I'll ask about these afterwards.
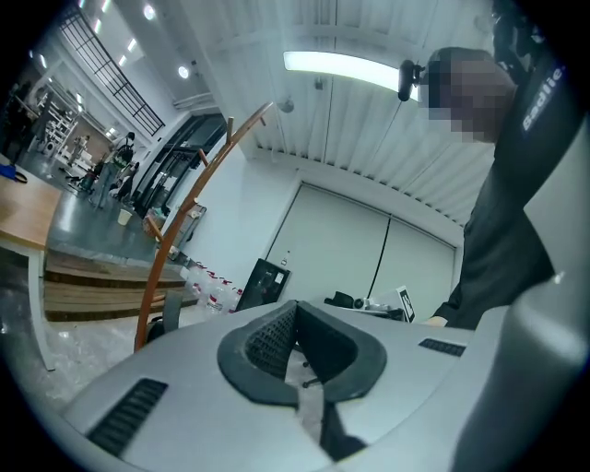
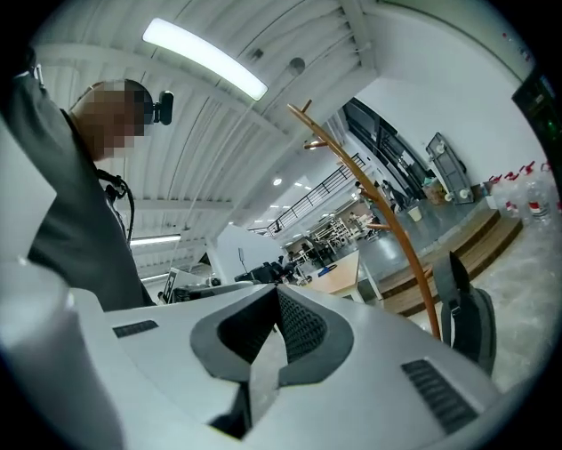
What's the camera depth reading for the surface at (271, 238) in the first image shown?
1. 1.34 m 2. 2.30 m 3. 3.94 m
2

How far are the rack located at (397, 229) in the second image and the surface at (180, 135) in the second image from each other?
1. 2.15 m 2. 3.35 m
1

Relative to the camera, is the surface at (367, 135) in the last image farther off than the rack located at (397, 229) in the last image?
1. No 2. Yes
2

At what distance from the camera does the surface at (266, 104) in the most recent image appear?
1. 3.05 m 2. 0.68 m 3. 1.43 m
3

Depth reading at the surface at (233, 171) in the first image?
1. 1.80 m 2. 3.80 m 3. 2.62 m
3

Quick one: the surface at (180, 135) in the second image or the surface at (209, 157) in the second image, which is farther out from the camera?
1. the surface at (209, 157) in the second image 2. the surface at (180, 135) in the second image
1

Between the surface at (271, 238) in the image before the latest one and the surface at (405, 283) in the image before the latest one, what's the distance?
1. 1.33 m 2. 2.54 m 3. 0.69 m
2

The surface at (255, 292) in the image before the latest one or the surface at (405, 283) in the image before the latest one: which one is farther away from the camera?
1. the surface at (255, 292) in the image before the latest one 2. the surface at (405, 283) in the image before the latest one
2

